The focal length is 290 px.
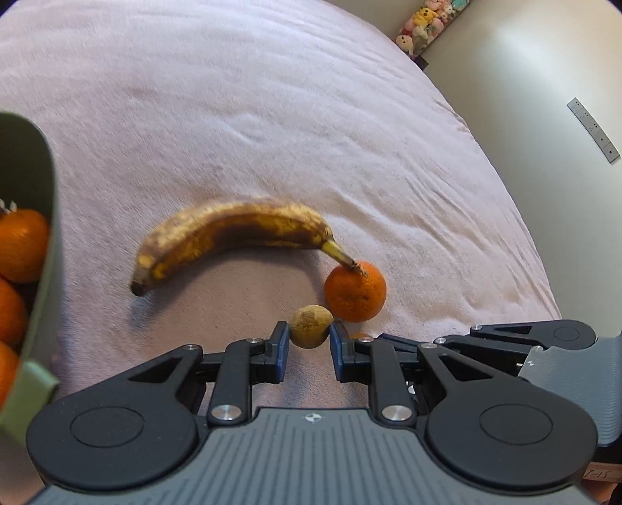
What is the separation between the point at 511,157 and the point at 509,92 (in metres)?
0.453

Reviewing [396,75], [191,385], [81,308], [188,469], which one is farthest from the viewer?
[396,75]

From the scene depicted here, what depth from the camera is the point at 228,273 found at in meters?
0.199

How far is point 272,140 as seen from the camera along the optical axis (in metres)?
0.283

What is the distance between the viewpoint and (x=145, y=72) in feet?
0.808

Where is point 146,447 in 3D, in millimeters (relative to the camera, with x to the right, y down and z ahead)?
(-34, 39, 43)

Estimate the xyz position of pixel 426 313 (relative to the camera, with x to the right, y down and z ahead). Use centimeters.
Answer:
(11.8, 5.5, 28.0)

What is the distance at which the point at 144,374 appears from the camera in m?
0.073

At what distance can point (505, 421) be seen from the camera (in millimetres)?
46

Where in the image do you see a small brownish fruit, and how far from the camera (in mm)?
[310,325], 152 mm

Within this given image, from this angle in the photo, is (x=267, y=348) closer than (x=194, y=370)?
No

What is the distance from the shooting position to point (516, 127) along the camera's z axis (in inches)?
50.68

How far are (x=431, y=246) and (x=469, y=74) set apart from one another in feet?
6.514

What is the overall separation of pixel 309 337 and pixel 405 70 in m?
1.017

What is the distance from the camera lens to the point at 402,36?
5.561 ft

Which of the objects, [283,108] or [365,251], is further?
[283,108]

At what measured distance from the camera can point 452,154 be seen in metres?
0.567

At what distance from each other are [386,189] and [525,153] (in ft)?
5.145
